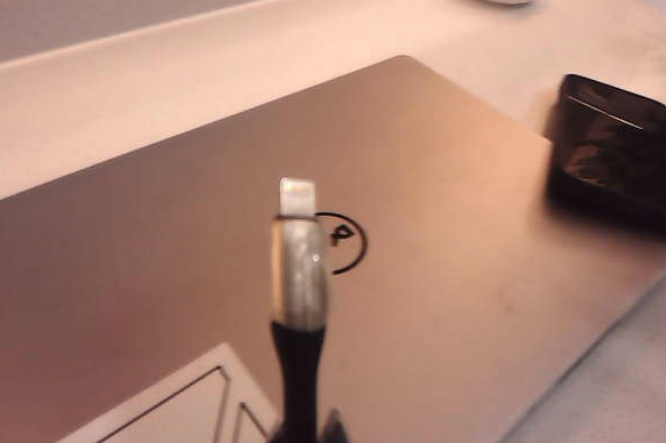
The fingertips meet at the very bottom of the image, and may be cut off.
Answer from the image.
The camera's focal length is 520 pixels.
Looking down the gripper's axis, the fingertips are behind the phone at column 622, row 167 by 0.207 m.
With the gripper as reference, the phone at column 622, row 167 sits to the right.
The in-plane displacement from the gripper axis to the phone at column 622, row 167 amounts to 0.153 m to the right and 0.035 m down.
